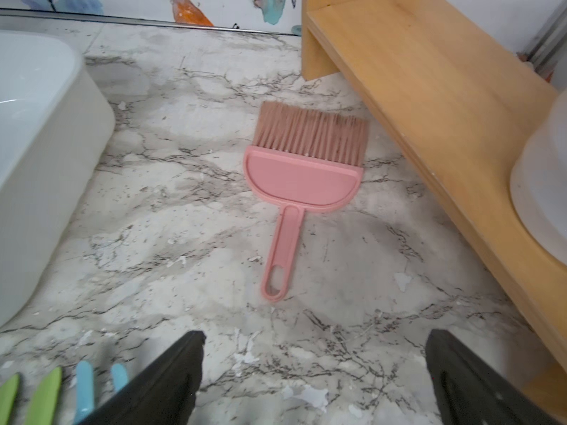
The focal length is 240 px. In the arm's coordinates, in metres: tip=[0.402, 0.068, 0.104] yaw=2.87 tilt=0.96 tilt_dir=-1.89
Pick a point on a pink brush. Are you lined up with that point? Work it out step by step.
Pink brush: pixel (303, 176)
Spot straight below the gripper: (303, 348)
Error right in the picture: about -0.002 m
Error up in the picture: about 0.139 m
Picture right, in the arm's axes = (cos(yaw), sin(yaw)) = (cos(2.87), sin(2.87)) = (-0.963, 0.268)
Picture up, in the arm's axes = (-sin(yaw), cos(yaw)) = (-0.268, -0.963)
Move = error right * picture right + error up * picture up = -0.002 * (-0.963, 0.268) + 0.139 * (-0.268, -0.963) = (-0.035, -0.134) m
New position = tip + move = (0.402, 0.068) + (-0.035, -0.134) = (0.367, -0.066) m
Length of the move = sqrt((-0.035)^2 + (-0.134)^2) = 0.138 m
Lined up (within 0.02 m)? 0.138 >= 0.02, so no
